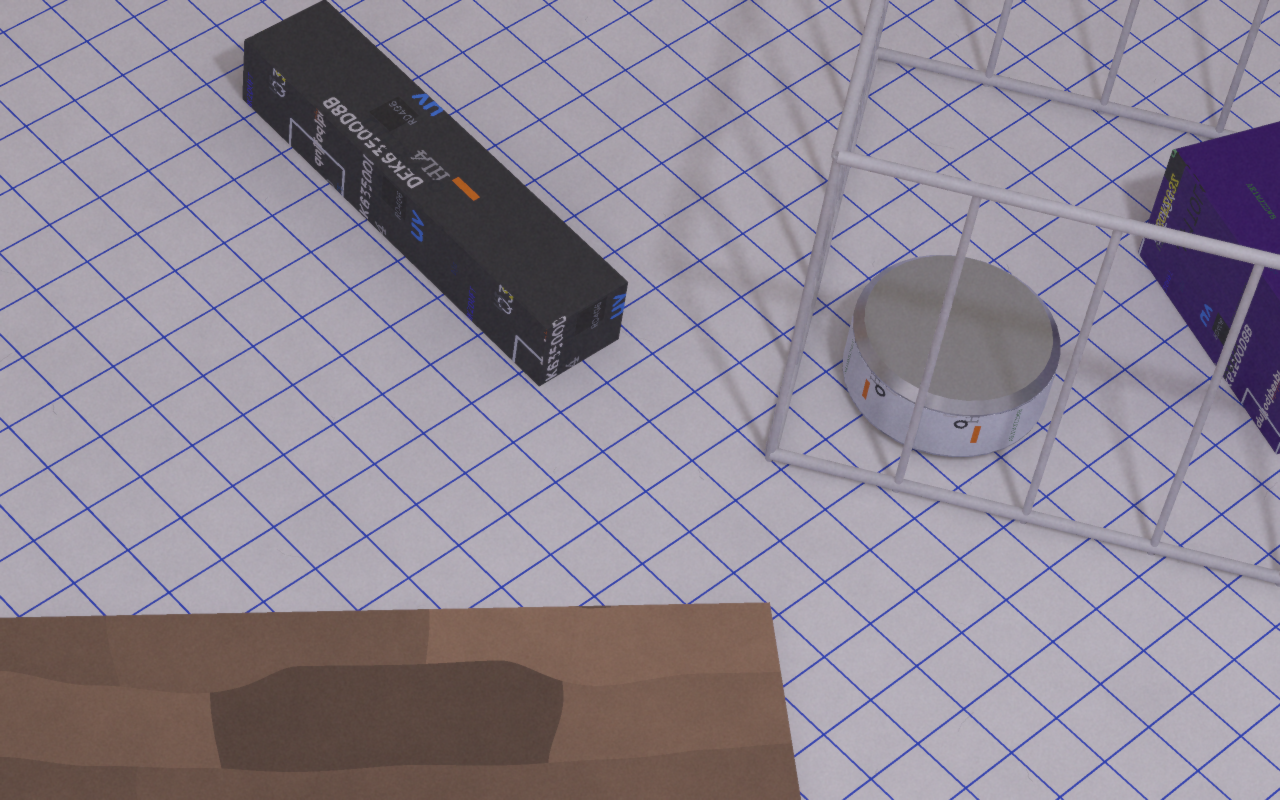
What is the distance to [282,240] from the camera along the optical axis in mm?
1419

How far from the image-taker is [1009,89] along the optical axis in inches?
59.84

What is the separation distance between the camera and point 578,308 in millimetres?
1364

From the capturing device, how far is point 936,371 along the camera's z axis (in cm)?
136.7

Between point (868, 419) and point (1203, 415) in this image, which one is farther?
point (868, 419)

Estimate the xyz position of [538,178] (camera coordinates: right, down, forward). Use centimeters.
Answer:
(-4.3, -9.4, 145.7)

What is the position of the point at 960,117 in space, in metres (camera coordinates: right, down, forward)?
(0.141, -0.124, 1.509)

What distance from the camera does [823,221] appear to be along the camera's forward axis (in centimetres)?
126.4

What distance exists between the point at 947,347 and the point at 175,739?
348 millimetres

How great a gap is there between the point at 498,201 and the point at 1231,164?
0.303 m

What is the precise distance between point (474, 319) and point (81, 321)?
0.519 ft

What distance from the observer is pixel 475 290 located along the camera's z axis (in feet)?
4.549

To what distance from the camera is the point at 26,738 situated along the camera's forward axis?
124.8cm

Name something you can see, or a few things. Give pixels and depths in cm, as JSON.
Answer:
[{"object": "box", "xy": [434, 192], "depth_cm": 139.5}]

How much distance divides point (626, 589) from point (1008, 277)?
0.701 feet

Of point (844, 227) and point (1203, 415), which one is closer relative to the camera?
point (1203, 415)

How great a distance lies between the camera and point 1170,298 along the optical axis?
1452 millimetres

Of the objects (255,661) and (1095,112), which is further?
(1095,112)
